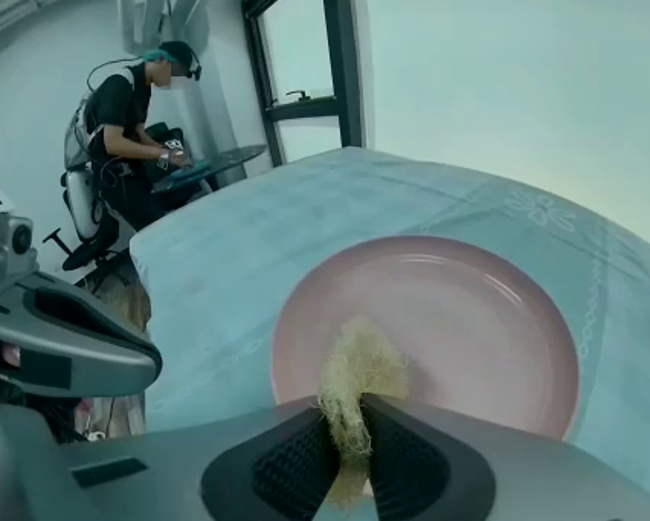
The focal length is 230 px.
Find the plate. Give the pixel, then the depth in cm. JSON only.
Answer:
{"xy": [476, 321], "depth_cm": 19.0}

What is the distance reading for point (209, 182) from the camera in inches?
52.60

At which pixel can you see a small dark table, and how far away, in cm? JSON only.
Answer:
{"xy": [209, 161], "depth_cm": 131.7}

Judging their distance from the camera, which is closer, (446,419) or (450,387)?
(446,419)

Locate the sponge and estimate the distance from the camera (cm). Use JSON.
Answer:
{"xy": [357, 364], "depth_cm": 11.3}

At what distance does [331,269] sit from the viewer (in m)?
0.243

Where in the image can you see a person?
(136, 109)

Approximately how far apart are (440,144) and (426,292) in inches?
32.64

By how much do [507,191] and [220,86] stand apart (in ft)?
5.896

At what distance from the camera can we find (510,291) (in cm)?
19.1

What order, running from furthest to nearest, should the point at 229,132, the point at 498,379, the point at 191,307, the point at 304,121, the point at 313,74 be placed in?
the point at 229,132
the point at 304,121
the point at 313,74
the point at 191,307
the point at 498,379

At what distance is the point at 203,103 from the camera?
1700 mm

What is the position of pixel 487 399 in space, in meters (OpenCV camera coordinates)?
(0.128, 0.110, 0.137)

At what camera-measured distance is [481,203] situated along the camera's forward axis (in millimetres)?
366

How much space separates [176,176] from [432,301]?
155.6cm

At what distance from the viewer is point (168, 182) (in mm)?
1226

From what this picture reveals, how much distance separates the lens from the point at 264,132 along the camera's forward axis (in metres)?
1.630

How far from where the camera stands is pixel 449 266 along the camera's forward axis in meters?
0.237

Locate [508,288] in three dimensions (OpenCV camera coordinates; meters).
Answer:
(0.189, 0.026, 0.193)

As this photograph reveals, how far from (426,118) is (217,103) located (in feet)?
4.995

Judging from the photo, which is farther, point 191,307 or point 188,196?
point 188,196
